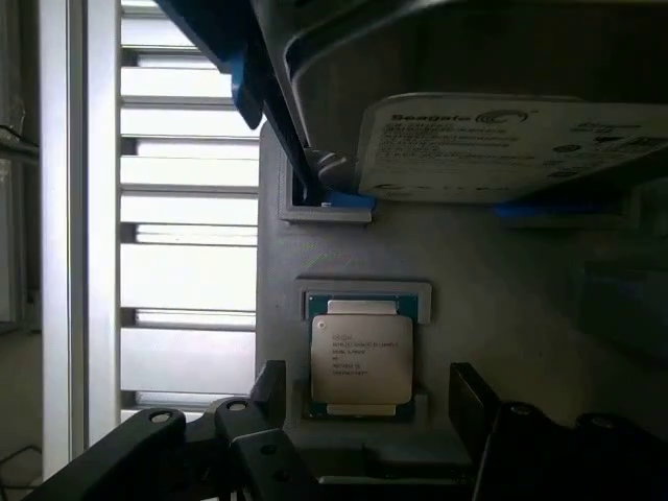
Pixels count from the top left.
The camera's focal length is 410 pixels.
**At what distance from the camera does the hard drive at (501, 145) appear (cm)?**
Approximately 8.4 centimeters.

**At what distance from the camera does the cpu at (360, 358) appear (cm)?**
Approximately 16.8 centimeters.

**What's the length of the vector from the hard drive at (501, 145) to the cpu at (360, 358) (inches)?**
Close to 4.3 inches.

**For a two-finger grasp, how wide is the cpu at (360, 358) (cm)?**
I'd put it at 4.2 centimeters.

